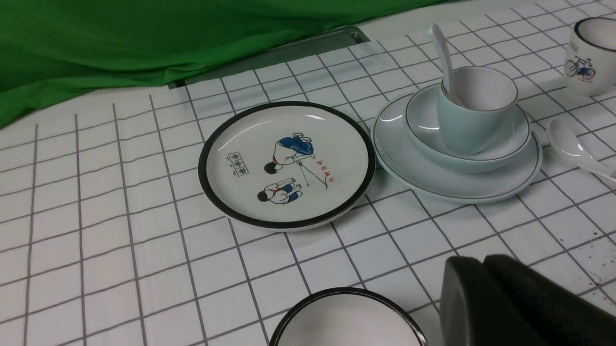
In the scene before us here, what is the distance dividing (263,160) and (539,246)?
0.955 feet

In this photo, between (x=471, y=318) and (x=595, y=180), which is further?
(x=595, y=180)

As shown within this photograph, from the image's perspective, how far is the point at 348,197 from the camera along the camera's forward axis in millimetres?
439

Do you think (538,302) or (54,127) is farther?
(54,127)

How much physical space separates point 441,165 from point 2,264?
43.9 cm

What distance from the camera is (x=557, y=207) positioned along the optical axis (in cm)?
43.8

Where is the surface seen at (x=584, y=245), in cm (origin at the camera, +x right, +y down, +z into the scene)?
(25.8, 6.3, 40.8)

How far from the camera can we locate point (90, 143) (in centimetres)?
52.2

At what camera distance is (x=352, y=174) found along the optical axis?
46.4 cm

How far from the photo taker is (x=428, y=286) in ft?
1.268

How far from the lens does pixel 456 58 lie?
0.613 m

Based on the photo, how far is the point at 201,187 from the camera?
440 millimetres

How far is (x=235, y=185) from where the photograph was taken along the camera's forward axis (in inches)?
18.25

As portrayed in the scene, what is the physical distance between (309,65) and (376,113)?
5.29 inches

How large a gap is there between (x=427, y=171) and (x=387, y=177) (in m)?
0.042

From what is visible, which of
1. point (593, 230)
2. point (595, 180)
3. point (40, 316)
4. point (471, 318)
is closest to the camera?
point (471, 318)

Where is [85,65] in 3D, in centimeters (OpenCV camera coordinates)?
(-29.0, -14.8, 56.9)

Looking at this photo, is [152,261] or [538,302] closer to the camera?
[538,302]

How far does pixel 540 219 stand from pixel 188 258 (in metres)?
0.344

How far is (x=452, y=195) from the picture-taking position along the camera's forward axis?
434mm

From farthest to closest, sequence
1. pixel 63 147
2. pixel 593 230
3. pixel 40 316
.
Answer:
1. pixel 63 147
2. pixel 593 230
3. pixel 40 316

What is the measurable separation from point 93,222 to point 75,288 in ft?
0.240

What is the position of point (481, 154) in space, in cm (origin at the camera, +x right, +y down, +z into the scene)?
(18.6, -2.6, 47.0)
